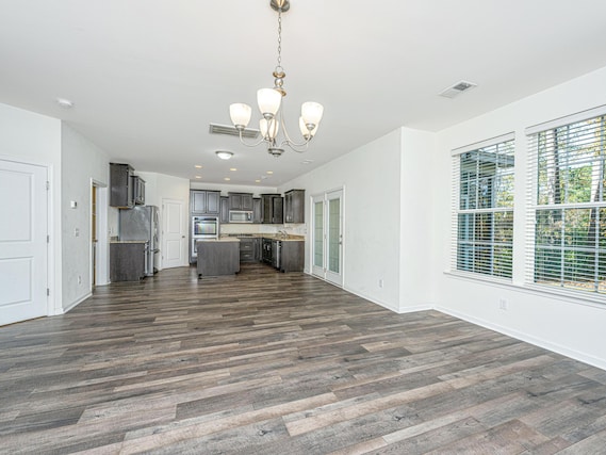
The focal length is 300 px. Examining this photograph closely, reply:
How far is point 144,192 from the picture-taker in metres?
7.84

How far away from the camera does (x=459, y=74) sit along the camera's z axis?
2726mm

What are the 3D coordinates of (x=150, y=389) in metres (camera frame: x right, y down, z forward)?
(-1.15, 1.23, 2.30)

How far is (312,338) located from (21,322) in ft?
12.0

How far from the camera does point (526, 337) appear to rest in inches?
123

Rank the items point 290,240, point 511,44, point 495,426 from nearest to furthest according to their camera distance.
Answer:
1. point 495,426
2. point 511,44
3. point 290,240

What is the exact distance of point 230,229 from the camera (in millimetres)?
10200

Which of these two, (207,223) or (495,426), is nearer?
(495,426)

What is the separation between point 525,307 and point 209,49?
13.2ft

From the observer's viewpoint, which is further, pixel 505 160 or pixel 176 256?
pixel 176 256

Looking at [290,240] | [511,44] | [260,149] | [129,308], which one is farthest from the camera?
[290,240]

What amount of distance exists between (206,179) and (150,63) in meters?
6.55

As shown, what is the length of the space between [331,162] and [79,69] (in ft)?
14.5

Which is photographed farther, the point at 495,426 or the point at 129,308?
the point at 129,308

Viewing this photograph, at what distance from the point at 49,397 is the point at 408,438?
2477 mm

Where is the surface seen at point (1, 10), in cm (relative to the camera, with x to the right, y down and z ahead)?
(-201, -145, 207)

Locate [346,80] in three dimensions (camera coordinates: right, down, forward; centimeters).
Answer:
(43, -144, 288)

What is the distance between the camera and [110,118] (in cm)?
408

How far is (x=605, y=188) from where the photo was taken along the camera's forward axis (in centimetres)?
258

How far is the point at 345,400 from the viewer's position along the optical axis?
6.93 feet

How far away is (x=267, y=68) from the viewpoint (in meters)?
2.69

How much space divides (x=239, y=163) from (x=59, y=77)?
3.88 metres

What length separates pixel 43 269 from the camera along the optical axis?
13.4 feet
